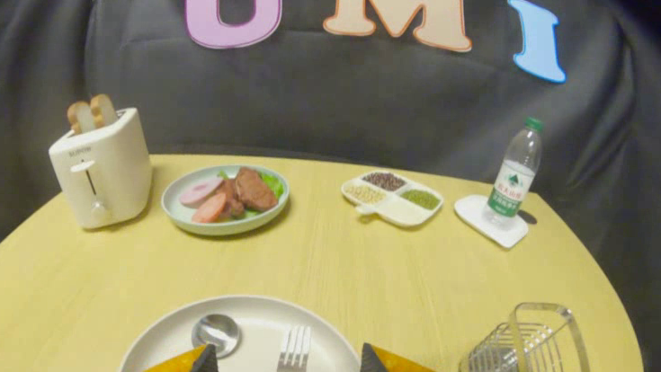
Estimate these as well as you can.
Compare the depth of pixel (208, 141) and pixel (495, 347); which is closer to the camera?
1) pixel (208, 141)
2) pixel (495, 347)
2
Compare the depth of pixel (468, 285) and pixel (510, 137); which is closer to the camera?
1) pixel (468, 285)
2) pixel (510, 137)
1
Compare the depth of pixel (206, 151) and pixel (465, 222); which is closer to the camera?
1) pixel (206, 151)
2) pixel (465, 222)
2
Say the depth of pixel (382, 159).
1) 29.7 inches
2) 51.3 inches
1
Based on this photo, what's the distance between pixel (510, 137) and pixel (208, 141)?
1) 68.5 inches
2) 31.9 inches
2
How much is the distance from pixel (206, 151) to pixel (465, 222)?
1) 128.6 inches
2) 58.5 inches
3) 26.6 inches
3
